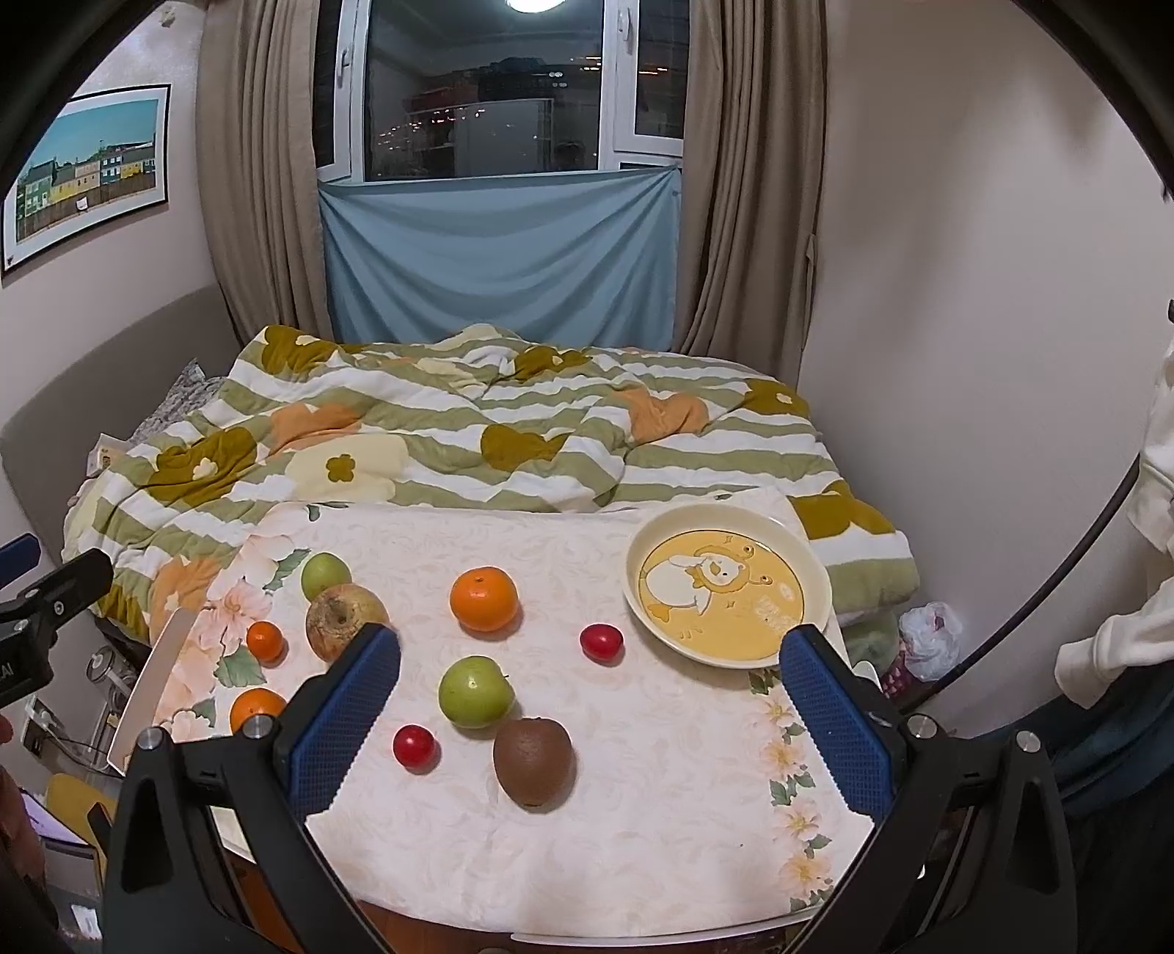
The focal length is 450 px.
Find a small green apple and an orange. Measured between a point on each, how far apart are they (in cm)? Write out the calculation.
Small green apple: pixel (475, 693), depth ≈ 28.2 cm
Orange: pixel (483, 597), depth ≈ 35.4 cm
Difference across the image ≈ 5.4 cm
Depth difference = 35.4 − 28.2 = 7.2 cm
Total distance = √(difference across the image² + depth difference²) = √(5.4² + 7.2²) = 9.0 cm
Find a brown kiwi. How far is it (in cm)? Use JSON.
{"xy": [532, 750], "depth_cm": 25.7}
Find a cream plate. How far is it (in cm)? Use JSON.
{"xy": [719, 581], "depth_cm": 41.8}
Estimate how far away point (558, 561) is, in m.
0.445
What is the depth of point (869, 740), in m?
0.063
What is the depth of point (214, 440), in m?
0.831
